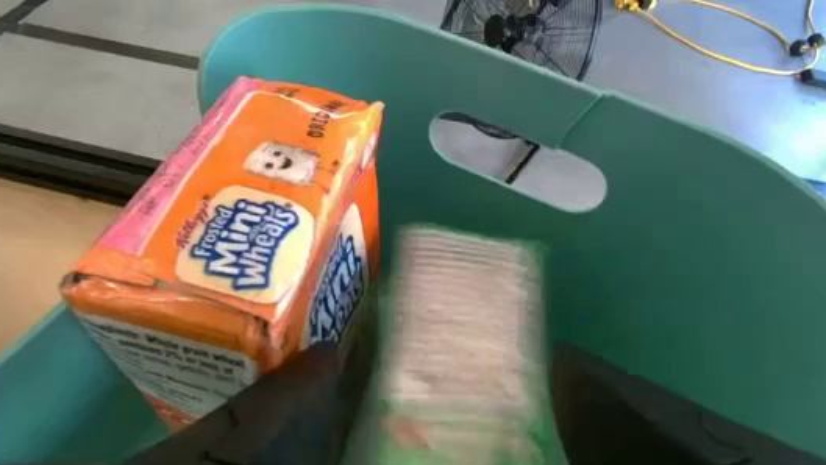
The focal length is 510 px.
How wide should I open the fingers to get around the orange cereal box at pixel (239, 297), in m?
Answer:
0.054 m
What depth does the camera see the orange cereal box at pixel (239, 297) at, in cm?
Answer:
Looks like 8.8 cm.
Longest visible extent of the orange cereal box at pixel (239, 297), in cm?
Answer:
8.4 cm.
